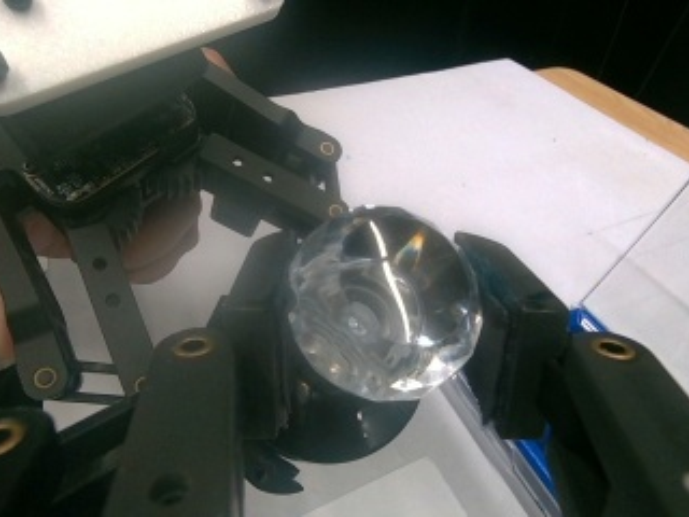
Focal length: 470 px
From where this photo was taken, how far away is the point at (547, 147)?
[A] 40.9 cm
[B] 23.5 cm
[A] 40.9 cm
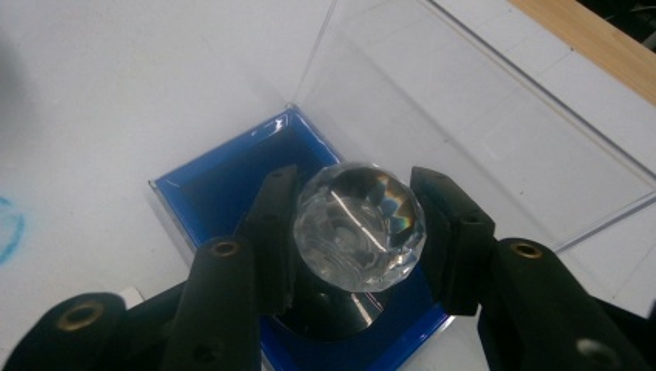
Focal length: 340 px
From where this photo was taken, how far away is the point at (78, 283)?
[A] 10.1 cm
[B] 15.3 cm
[B] 15.3 cm
